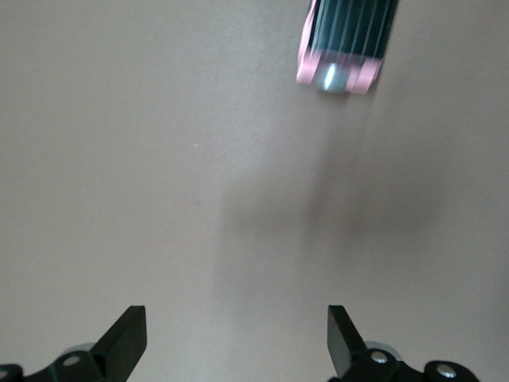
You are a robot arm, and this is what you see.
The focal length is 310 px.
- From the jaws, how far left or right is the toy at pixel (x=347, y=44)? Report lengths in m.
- Approximately 0.059 m right.
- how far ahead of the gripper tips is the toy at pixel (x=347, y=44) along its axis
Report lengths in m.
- Approximately 0.013 m.
